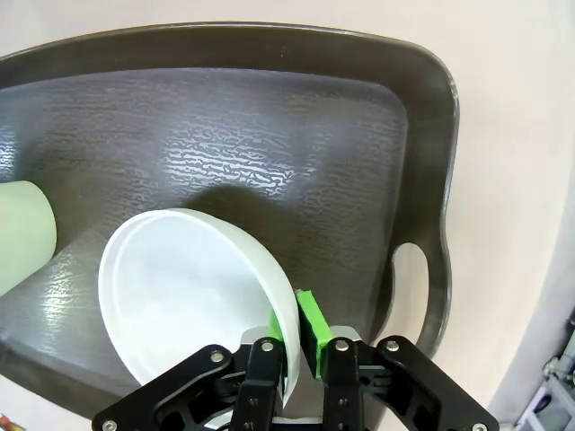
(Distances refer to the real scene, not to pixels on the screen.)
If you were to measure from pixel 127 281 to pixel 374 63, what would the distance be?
0.599 feet

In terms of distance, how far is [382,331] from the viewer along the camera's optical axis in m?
0.190

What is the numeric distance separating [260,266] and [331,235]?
5.8cm

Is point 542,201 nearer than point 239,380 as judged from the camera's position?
No

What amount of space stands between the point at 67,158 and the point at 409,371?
222 millimetres

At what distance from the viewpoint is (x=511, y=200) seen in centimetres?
17.5

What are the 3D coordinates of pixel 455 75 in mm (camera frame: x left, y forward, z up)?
(-93, 158, 84)

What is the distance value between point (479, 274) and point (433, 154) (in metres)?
0.093

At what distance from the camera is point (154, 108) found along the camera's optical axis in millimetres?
166

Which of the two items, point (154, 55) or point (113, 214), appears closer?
point (154, 55)

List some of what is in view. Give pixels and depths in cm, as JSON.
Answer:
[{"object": "white bowl", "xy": [188, 297], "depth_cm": 18.6}]

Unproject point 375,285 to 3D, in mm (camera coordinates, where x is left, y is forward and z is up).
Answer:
(-51, 190, -38)

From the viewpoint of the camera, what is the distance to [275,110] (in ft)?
0.546

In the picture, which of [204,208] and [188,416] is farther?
[204,208]

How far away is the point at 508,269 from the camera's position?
0.613 feet

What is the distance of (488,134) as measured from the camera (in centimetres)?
16.5

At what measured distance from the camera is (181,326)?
7.51 inches

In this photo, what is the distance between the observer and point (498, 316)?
0.197 m
